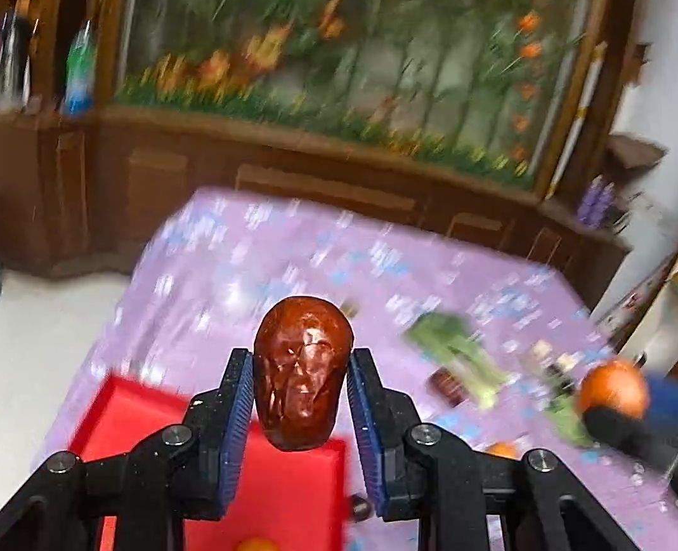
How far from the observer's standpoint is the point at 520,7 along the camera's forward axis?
3.739 ft

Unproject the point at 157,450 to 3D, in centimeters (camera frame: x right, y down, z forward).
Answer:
(-3.7, 3.7, 7.0)

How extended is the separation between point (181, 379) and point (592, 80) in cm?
196.7

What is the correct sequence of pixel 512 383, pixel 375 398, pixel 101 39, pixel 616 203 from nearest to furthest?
pixel 375 398
pixel 512 383
pixel 101 39
pixel 616 203

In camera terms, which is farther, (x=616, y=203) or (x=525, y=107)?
(x=616, y=203)

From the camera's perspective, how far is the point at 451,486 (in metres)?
0.06

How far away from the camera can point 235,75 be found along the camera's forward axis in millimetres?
1195

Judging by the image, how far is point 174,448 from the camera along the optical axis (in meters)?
0.07

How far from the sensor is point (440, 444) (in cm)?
7.7

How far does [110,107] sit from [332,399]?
1.48 meters

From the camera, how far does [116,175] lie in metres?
1.28

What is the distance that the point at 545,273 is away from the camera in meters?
0.86

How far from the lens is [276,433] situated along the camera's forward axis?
109 millimetres

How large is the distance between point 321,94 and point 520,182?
3.010ft

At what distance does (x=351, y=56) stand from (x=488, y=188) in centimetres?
74.0

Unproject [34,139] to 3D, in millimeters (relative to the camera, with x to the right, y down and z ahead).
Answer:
(-1049, -468, 988)

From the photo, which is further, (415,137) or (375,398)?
(415,137)

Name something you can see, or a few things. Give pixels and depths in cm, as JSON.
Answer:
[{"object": "wooden cabinet", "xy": [316, 176], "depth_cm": 138.3}, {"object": "flowered panel", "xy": [366, 8], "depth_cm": 112.1}, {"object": "red tray", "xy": [297, 503], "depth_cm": 30.8}, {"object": "worktop", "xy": [240, 268], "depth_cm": 57.3}, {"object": "leafy green vegetable", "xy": [455, 348], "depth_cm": 53.9}, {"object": "tangerine", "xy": [612, 387], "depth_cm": 10.6}]
